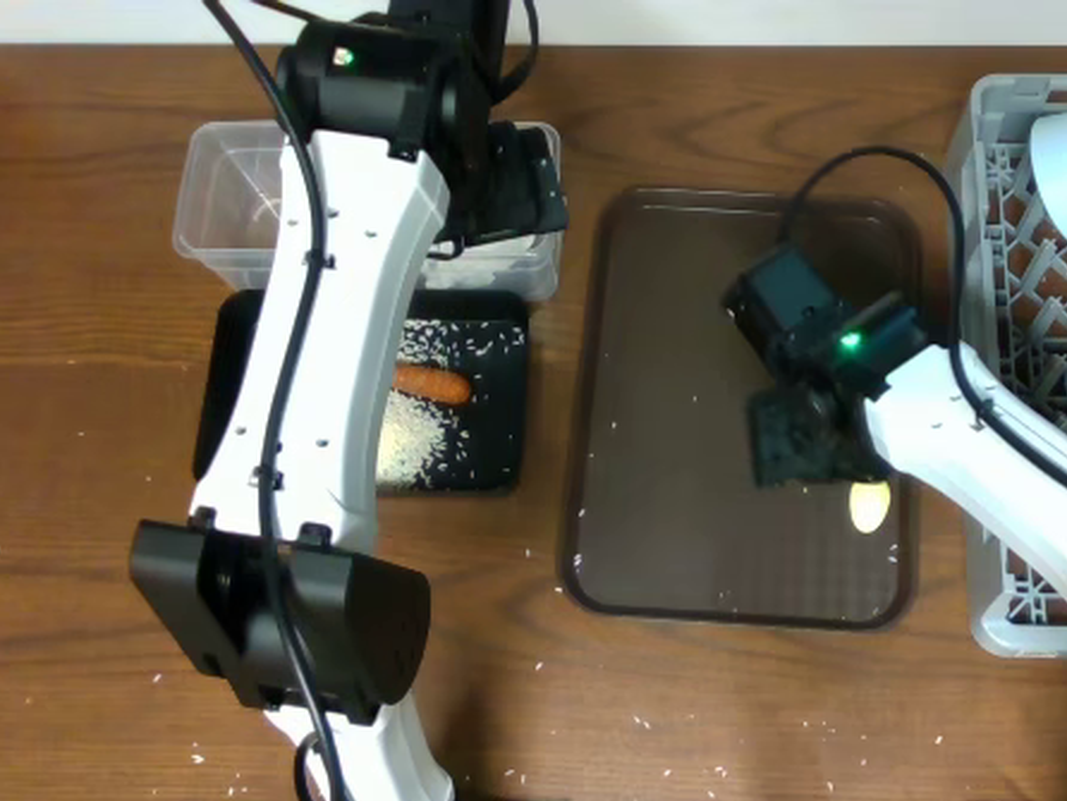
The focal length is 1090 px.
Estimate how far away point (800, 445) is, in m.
0.738
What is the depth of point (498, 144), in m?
0.671
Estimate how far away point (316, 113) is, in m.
0.479
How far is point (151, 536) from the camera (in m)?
0.439
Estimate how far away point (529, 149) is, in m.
0.700
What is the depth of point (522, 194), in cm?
67.2
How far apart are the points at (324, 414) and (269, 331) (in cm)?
4.5
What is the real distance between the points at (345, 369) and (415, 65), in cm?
14.0
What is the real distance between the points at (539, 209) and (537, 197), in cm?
0.8
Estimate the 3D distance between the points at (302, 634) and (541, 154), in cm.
36.6
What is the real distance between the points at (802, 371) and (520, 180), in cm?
21.3
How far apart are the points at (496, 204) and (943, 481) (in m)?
0.318
